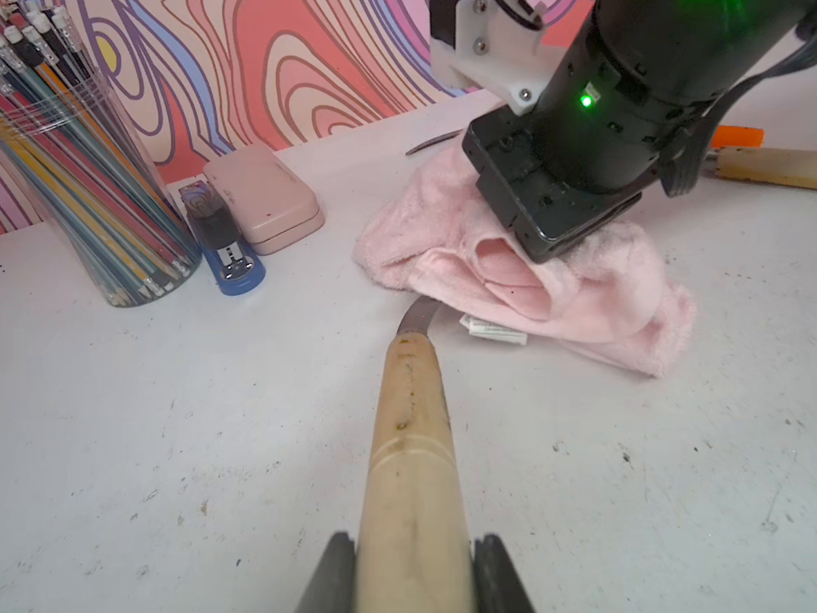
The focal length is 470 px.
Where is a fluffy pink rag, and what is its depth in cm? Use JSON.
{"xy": [603, 300], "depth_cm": 24.3}
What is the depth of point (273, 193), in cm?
40.3
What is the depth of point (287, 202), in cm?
38.9
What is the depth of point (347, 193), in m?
0.444
